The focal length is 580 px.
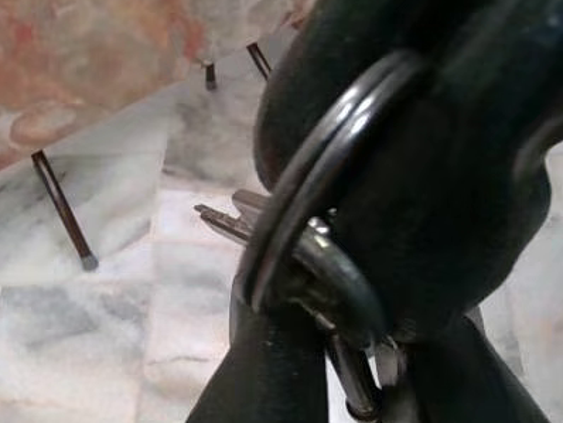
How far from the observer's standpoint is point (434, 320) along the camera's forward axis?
0.215 ft

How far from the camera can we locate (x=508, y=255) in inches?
2.46

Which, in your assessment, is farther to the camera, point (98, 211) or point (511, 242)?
point (98, 211)

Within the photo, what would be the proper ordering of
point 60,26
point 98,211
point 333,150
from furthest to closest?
1. point 98,211
2. point 60,26
3. point 333,150

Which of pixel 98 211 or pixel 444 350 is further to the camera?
pixel 98 211

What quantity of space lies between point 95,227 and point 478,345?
105.9cm

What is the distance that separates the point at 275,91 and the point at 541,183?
3.1cm

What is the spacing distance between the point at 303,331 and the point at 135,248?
0.993m

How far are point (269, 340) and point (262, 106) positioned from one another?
2.7 cm

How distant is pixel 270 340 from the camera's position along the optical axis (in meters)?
0.068

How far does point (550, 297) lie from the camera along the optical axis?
921 mm

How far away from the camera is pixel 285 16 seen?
102.7 cm

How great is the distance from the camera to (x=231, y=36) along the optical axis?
3.200 ft

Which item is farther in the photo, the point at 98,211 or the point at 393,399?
the point at 98,211

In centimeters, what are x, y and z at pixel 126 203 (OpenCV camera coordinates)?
(-28.9, -1.4, 109.8)

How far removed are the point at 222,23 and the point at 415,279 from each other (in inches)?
37.20

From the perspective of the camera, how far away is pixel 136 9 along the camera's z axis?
845 mm

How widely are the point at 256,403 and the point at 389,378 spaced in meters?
0.022

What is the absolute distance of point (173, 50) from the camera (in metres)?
0.917

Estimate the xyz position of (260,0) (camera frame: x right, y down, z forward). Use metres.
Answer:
(-0.032, -0.343, 0.975)

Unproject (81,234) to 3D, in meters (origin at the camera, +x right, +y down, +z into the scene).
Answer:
(-0.330, 0.039, 0.967)

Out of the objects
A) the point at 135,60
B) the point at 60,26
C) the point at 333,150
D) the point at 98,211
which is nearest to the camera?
the point at 333,150

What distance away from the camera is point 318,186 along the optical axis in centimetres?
6.0
